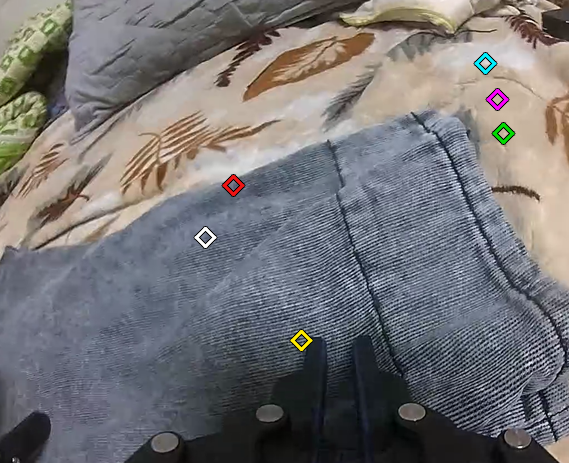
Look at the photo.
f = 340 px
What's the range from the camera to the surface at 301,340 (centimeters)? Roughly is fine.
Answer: 12 centimetres
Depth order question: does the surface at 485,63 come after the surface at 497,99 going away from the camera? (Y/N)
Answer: Y
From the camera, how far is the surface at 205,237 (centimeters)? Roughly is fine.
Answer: 17 centimetres
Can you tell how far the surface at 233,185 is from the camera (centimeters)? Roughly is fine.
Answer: 19 centimetres
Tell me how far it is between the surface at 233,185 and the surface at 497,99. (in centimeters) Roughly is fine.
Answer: 18 centimetres
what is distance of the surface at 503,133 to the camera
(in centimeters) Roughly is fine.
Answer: 16 centimetres
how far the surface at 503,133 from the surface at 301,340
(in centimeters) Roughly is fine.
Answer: 16 centimetres
